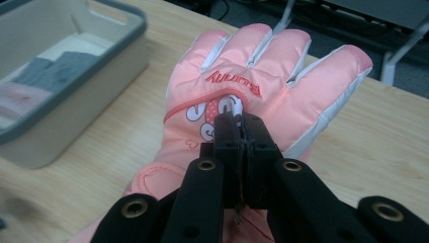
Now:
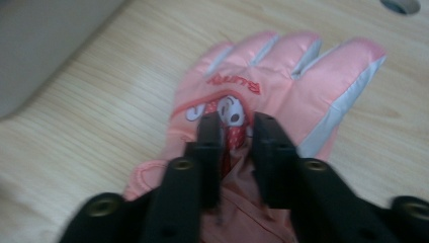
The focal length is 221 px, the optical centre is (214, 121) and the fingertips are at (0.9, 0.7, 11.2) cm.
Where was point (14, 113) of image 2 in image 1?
[51, 163]
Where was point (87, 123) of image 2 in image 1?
[98, 169]
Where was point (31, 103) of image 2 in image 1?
[61, 156]
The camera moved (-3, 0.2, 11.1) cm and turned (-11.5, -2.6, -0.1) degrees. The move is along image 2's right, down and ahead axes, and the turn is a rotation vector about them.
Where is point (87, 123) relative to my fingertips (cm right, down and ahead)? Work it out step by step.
In image 1: (98, 169)
Lens distortion: small
Without the rotation = (98, 169) rotated by (11.5, 2.6, 0.1) degrees = (113, 123)
Parallax in x = 113 − 87 = 26 px
Pixels from centre = 113 − 214 = -101 px
Depth = (focal length × move right − pixels from centre × move ahead) ÷ parallax = (221 × (-3) − (-101) × 11.1) ÷ 26 = (-663 − (-1121.1)) ÷ 26 = 458.1 ÷ 26 = 17.6 cm
Right of the camera = (x − centre x) × depth ÷ focal length = (87 − 214) × 17.6 ÷ 221 = -10.1 cm
Down from the camera = (y − centre y) × depth ÷ focal length = (123 − 121) × 17.6 ÷ 221 = 0.2 cm
From the fingertips = (right, down, depth) − fingertips = (-10.1, 0.2, 17.6) − (0.9, 0.7, 11.2) = (-11.0, -0.5, 6.4) cm
Between the fingers? no
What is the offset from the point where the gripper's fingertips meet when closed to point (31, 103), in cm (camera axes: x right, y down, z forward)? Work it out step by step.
In image 1: (61, 156)
Lens distortion: small
Without the rotation = (61, 156) rotated by (11.5, 2.6, 0.1) degrees = (77, 111)
Parallax in x = 77 − 31 = 46 px
Pixels from centre = 77 − 214 = -137 px
Depth = (focal length × move right − pixels from centre × move ahead) ÷ parallax = (221 × (-3) − (-137) × 11.1) ÷ 46 = (-663 − (-1520.7)) ÷ 46 = 857.7 ÷ 46 = 18.6 cm
Right of the camera = (x − centre x) × depth ÷ focal length = (31 − 214) × 18.6 ÷ 221 = -15.4 cm
Down from the camera = (y − centre y) × depth ÷ focal length = (103 − 121) × 18.6 ÷ 221 = -1.5 cm
From the fingertips = (right, down, depth) − fingertips = (-15.4, -1.5, 18.6) − (0.9, 0.7, 11.2) = (-16.3, -2.2, 7.4) cm
Between the fingers? no
